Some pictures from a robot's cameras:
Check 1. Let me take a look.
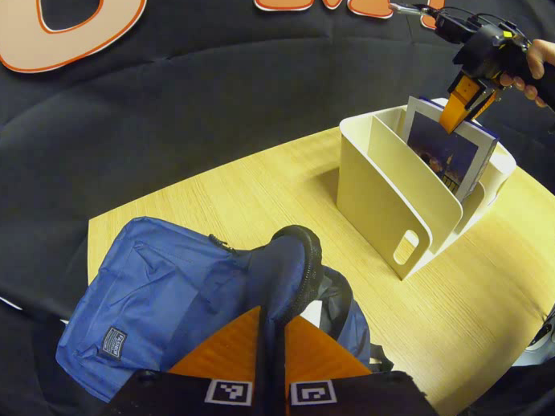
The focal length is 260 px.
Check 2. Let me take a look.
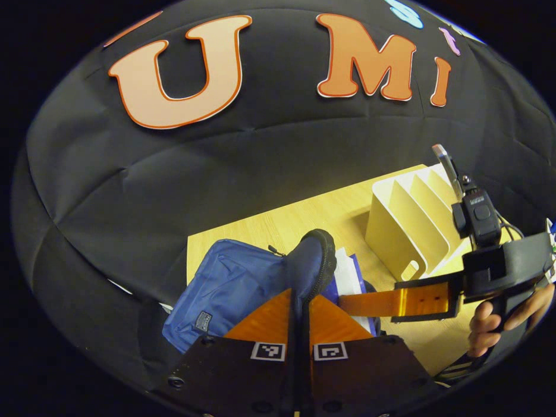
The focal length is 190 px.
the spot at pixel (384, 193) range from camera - 42.5 cm.
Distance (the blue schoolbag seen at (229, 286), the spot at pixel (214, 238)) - 29.2 cm.
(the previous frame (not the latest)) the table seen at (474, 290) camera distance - 34.5 cm.
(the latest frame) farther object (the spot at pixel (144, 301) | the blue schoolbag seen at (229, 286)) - The spot at pixel (144, 301).
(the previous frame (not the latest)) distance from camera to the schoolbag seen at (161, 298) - 29.3 cm.
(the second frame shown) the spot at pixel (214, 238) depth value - 61.4 cm.
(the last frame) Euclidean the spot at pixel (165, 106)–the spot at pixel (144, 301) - 69.6 cm.
